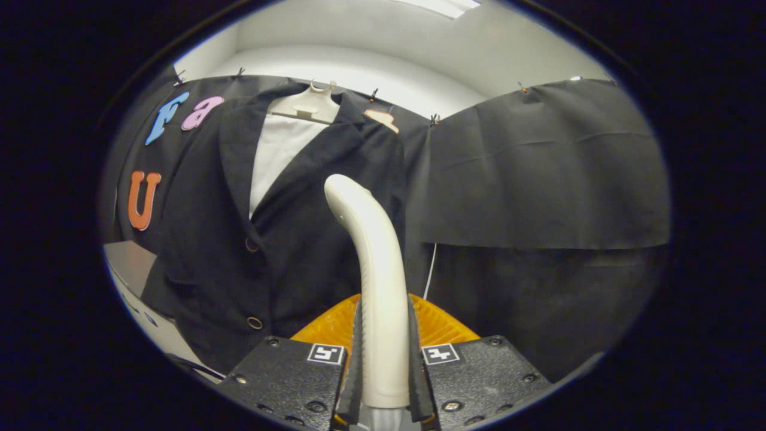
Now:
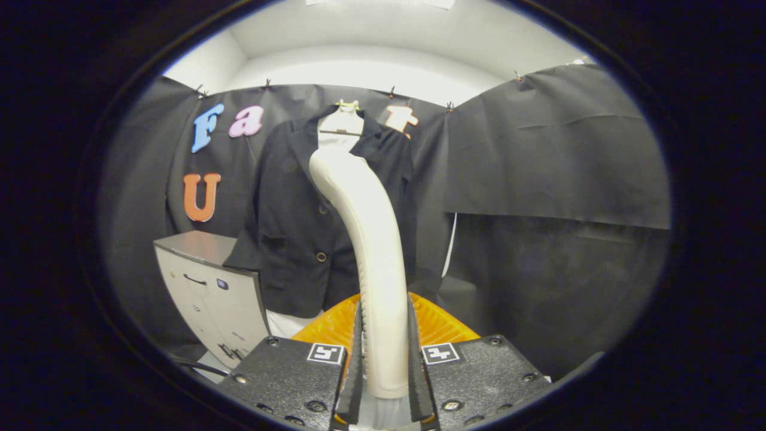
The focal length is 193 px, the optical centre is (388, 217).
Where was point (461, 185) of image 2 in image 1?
[445, 210]
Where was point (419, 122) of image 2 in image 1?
[400, 133]
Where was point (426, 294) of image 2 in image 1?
hidden
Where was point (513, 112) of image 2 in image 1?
[517, 125]
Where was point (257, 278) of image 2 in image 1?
[181, 327]
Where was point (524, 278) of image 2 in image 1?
[525, 317]
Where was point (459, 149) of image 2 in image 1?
[443, 167]
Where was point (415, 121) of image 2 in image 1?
[396, 130]
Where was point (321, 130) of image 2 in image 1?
[273, 112]
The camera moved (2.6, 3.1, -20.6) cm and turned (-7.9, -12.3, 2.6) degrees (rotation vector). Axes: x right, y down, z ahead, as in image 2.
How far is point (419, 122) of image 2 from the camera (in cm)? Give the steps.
Match in image 1: (400, 133)
Lens distortion: too large to triangulate
Depth ≈ 103.3 cm
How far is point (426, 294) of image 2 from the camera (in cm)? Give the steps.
Match in image 1: hidden, so can't triangulate
Depth ≈ 108.1 cm
